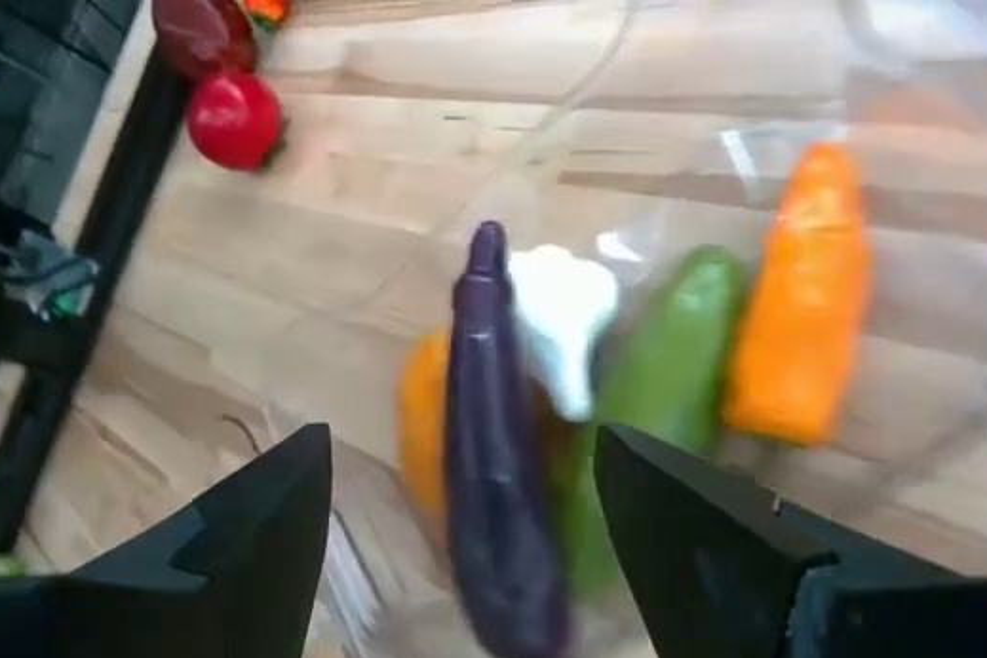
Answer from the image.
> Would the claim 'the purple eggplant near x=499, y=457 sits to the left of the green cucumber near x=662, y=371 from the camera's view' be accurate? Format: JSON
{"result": "yes"}
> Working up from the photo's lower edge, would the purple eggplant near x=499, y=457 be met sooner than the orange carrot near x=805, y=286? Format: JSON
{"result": "yes"}
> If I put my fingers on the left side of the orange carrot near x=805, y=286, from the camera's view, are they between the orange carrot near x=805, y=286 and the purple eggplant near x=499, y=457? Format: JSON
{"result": "yes"}
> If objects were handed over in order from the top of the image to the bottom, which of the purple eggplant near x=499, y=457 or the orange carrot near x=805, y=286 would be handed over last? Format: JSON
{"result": "the purple eggplant"}
